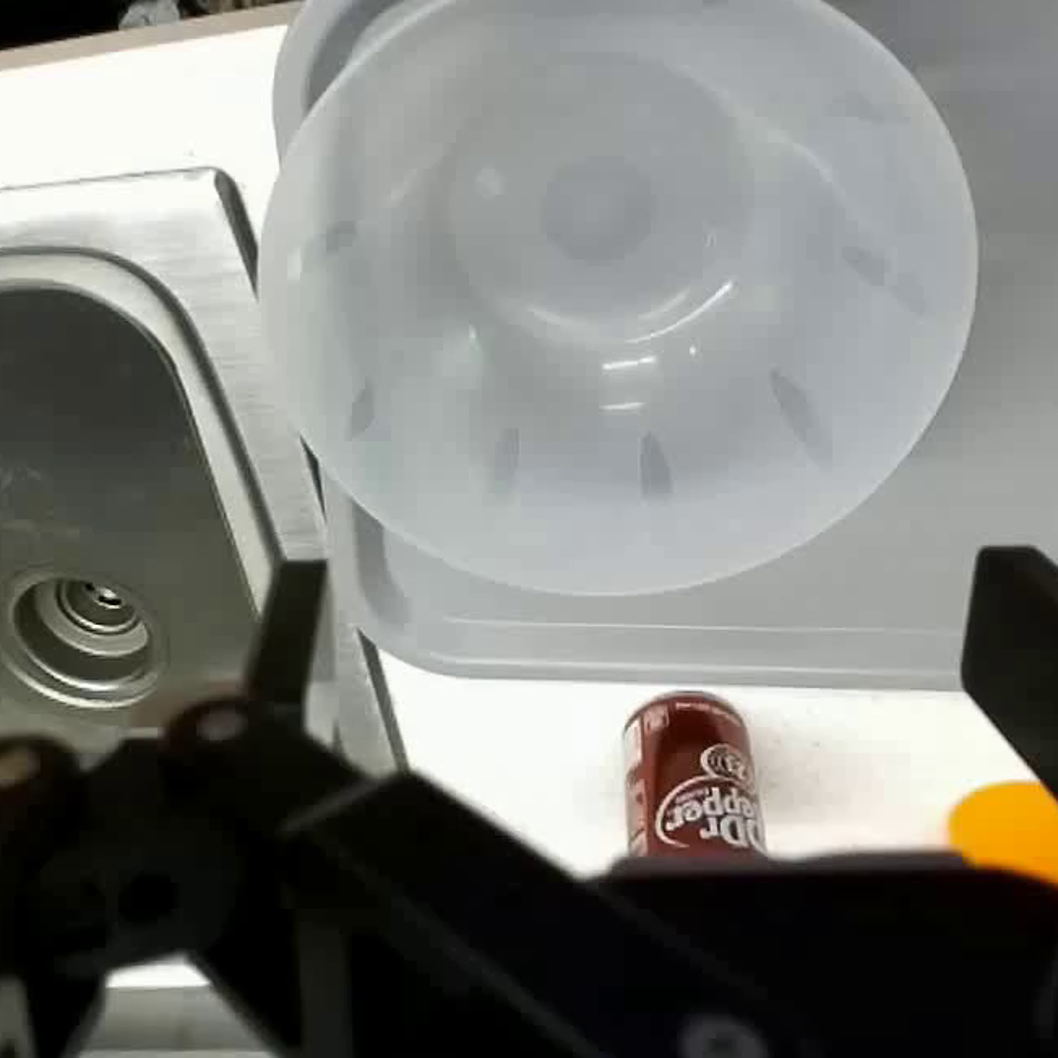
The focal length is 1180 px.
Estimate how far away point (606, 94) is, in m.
0.386
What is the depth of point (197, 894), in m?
0.107
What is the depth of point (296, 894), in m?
0.097
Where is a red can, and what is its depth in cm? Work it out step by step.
Position in the image: (695, 815)
Edge pixels: (627, 776), (751, 770)
Size in the image = sqrt((751 - 627)^2 + (776 - 770)^2) = 124 px
Real size: about 5.3 cm
Distance = focal length * real size / size in the image = 1180 * 5.3 / 124 = 50.4 cm
